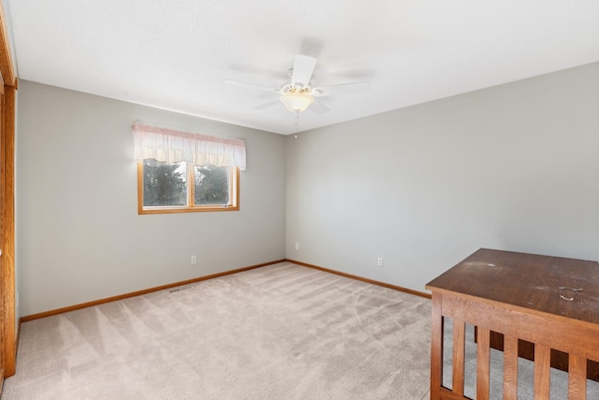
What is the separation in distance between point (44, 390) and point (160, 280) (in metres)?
1.96

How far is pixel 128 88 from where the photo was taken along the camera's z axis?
300cm

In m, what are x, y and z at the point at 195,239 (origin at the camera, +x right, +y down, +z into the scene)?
(-1.54, 0.58, 4.09)

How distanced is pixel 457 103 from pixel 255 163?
3065 millimetres

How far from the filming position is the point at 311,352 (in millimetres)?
2296

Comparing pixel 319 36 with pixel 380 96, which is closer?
pixel 319 36

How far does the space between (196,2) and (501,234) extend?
3.44 metres

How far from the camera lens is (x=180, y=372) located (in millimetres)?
2015

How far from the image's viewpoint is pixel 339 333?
261 cm

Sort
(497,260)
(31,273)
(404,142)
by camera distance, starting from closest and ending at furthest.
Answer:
(497,260) → (31,273) → (404,142)

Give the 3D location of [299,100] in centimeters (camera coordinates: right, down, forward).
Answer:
(-1, -85, 240)

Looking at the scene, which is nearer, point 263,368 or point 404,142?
point 263,368

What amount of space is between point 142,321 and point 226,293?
1.06m

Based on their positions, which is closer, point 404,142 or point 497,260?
point 497,260

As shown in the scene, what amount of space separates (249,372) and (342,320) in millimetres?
1176

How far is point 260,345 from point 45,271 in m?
2.44

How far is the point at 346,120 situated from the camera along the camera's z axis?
439cm

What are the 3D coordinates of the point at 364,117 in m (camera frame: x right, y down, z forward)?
(0.96, -1.21, 4.18)

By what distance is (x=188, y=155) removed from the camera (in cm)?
391

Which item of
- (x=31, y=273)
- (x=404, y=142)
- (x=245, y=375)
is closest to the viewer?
(x=245, y=375)

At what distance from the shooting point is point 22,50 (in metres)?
2.21

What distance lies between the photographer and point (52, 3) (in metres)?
1.69

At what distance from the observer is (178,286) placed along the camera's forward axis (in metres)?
3.87
